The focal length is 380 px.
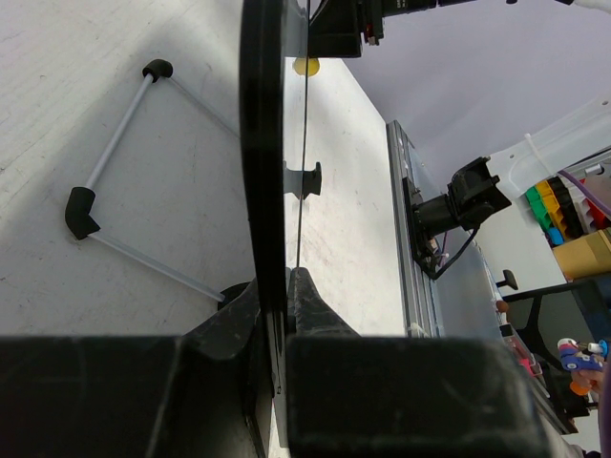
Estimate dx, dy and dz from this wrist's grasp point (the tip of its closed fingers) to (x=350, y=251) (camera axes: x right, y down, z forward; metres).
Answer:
(0.063, 0.004, 0.261)

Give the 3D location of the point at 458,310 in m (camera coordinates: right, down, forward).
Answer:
(0.295, 0.143, 0.686)

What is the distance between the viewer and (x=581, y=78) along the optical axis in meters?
0.73

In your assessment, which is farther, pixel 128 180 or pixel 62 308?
pixel 128 180

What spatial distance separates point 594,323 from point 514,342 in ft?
3.54

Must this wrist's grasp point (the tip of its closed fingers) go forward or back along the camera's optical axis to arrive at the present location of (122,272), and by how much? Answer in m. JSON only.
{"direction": "forward", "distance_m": 0.039}

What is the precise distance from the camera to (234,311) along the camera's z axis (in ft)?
0.32

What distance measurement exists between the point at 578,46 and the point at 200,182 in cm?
79.5

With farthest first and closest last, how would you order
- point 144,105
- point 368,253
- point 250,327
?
1. point 368,253
2. point 144,105
3. point 250,327

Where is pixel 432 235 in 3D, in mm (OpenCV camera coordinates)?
(230, 4, 639)

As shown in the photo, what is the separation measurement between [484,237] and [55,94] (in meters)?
3.21

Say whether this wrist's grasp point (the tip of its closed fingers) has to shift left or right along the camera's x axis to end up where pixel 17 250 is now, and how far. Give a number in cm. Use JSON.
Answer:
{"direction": "left", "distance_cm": 11.2}

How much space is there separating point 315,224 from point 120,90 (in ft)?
0.67

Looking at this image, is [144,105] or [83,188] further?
[144,105]

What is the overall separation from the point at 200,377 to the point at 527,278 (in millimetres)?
3102

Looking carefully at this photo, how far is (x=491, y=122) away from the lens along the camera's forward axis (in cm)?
82.4

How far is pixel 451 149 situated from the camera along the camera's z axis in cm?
88.5

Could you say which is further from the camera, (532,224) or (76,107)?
(532,224)

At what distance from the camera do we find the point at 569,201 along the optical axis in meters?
2.77

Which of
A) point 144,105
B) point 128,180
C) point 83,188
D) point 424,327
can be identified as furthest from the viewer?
point 424,327

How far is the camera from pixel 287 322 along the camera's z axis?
8.7 cm

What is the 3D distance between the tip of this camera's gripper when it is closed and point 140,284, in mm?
89

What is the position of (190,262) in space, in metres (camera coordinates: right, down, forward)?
(-0.065, 0.018, 0.227)

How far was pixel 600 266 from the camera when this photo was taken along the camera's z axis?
2469 mm

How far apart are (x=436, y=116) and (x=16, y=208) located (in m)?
0.83

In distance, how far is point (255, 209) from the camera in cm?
6.2

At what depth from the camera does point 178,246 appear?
0.22m
